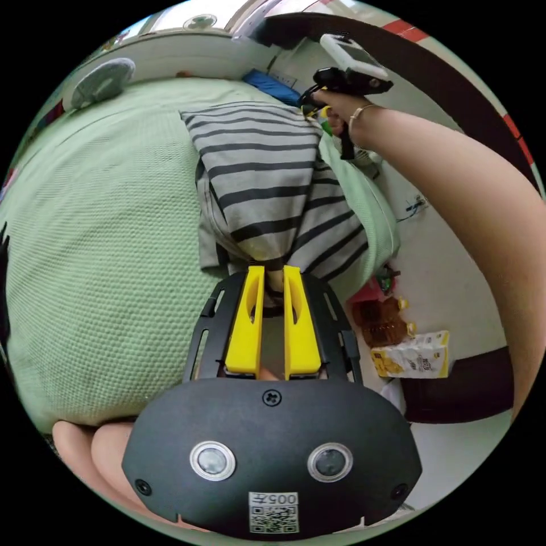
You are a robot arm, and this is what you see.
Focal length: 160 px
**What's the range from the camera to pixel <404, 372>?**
75.7 cm

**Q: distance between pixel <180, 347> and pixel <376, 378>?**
139.9 cm

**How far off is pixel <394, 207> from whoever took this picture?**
64.9 cm

